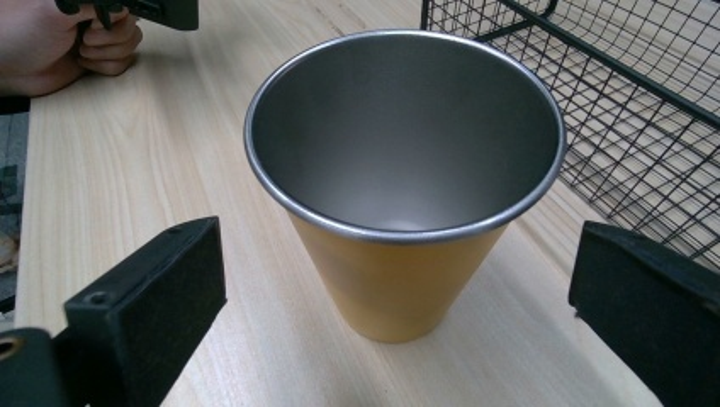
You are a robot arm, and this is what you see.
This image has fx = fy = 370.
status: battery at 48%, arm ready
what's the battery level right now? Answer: it's at 48%
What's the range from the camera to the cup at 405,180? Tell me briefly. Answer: Close to 167mm.
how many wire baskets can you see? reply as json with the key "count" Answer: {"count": 1}
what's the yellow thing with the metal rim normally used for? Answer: holding drinks
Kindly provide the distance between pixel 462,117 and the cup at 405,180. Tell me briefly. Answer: Around 43mm.
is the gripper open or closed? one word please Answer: open
